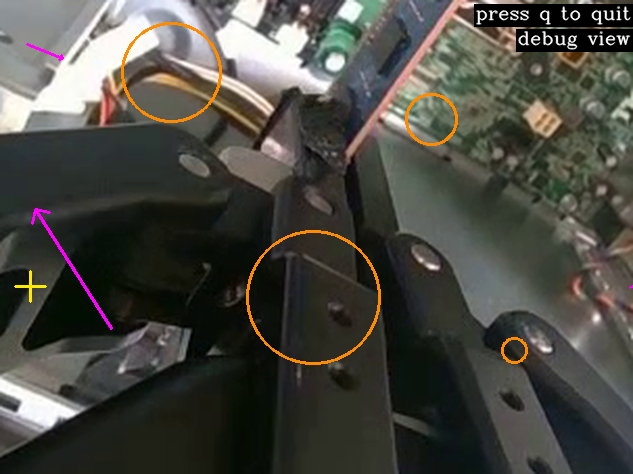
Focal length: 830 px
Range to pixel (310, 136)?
0.144 metres
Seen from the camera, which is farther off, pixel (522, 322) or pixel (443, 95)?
Pixel (443, 95)
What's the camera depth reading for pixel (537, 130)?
0.370 metres
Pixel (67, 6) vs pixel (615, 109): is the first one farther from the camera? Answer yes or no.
No
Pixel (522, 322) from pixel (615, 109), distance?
0.281 metres
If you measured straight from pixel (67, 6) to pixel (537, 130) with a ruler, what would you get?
0.211 metres
